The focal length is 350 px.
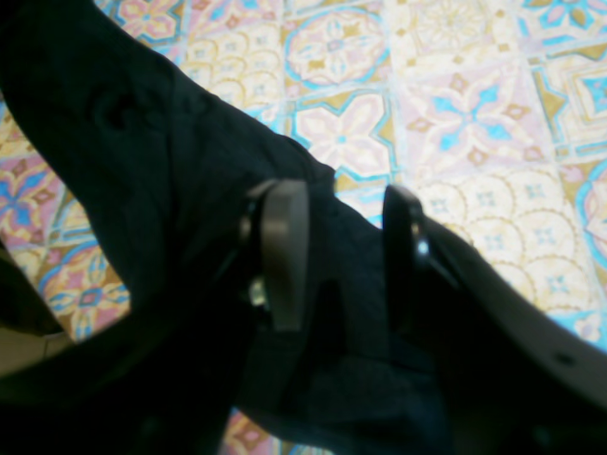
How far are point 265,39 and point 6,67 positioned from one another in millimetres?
233

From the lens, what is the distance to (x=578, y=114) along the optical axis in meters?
0.203

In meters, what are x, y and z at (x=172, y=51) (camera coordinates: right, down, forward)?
(-0.109, -0.148, 0.303)

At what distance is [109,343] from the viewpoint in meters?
0.061

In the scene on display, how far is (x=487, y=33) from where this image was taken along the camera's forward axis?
23.8 centimetres

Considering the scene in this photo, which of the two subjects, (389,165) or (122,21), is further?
(122,21)

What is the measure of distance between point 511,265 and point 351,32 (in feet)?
0.685

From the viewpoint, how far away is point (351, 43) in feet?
0.866

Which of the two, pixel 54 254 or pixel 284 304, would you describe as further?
pixel 54 254

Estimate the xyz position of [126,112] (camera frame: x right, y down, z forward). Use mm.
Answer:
(-137, -90, 285)

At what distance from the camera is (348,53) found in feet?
0.858

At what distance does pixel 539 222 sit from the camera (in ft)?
0.618

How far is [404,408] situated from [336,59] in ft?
0.783

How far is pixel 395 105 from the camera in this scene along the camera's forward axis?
0.237 meters

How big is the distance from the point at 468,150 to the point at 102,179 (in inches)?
10.23

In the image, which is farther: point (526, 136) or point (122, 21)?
point (122, 21)

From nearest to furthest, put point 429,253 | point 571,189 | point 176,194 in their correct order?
point 429,253 < point 571,189 < point 176,194

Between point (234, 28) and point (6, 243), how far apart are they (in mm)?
245

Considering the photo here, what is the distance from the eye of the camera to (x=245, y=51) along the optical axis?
0.286 metres

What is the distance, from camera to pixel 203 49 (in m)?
0.296

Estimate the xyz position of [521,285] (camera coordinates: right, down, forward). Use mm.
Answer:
(121, 33, 181)

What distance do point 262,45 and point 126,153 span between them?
136mm

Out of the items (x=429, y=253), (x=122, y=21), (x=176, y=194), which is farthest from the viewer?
(x=122, y=21)
